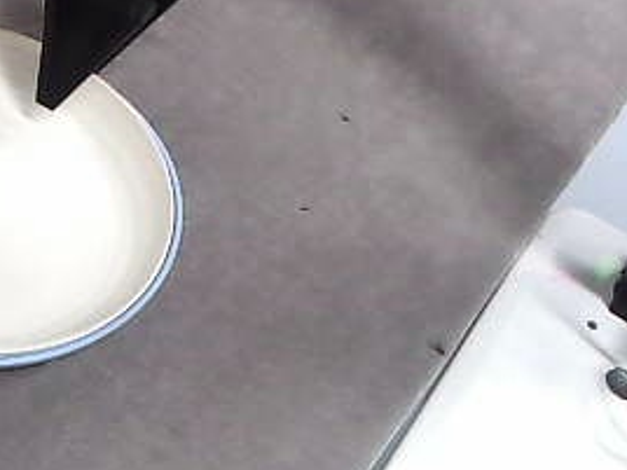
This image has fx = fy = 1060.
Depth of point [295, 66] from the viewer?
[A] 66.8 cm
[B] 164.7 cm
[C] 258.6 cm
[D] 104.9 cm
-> A
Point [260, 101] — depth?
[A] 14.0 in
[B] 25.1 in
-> B
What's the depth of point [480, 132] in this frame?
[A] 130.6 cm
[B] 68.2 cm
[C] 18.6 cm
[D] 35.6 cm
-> B
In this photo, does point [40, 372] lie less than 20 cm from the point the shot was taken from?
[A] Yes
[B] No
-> B
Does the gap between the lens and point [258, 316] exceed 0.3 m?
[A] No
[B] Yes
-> B
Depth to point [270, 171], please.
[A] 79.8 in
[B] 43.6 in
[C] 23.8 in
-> C
